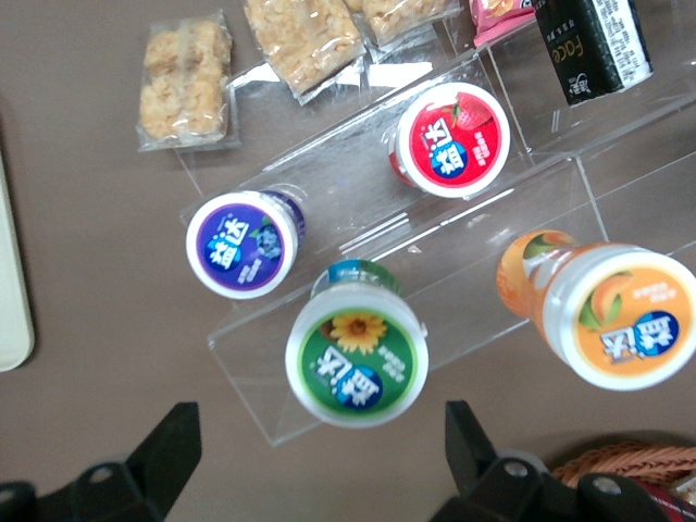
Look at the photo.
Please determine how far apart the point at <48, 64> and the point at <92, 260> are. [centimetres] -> Approx. 17.2 centimetres.
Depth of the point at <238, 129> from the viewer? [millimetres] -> Approx. 364 millimetres.
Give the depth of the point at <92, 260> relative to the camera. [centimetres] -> Approx. 38.8 centimetres.
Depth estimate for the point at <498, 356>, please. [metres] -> Approx. 0.403 metres.
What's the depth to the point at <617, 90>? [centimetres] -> Approx. 22.5 centimetres.
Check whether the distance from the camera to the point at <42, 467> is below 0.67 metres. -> Yes.
